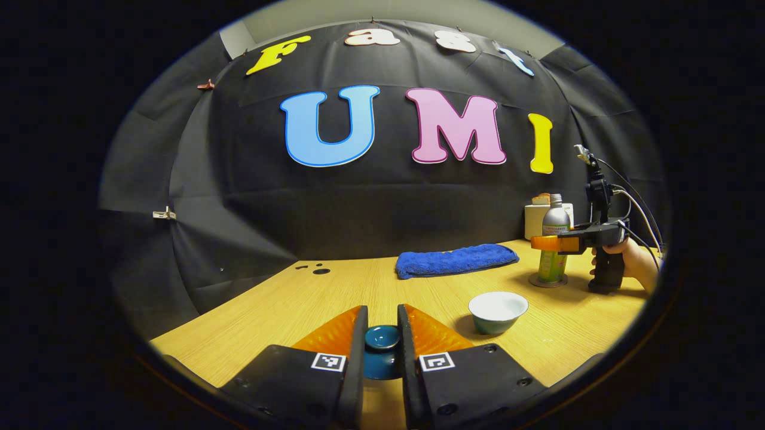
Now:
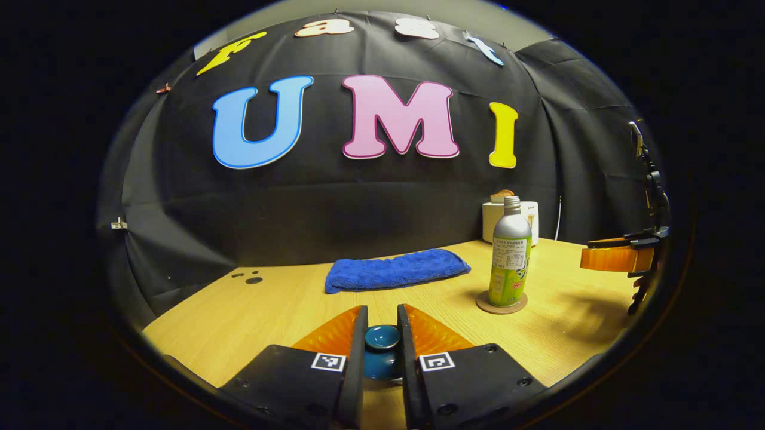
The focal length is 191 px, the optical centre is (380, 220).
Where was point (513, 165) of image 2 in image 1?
[550, 170]
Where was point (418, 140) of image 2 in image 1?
[472, 148]
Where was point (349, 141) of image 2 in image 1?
[417, 148]
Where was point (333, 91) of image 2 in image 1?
[397, 101]
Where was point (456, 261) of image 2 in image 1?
[508, 252]
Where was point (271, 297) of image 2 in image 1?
[345, 284]
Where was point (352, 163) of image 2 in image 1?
[419, 166]
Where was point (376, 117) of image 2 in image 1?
[438, 127]
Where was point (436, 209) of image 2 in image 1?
[487, 209]
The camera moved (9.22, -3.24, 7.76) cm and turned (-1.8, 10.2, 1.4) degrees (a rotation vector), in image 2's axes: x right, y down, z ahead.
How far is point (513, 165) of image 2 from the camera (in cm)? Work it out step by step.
Match in image 1: (550, 170)
Lens distortion: too large to triangulate
Estimated depth ≈ 59.2 cm
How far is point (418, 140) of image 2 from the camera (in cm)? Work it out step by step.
Match in image 1: (472, 148)
Lens distortion: too large to triangulate
Estimated depth ≈ 51.5 cm
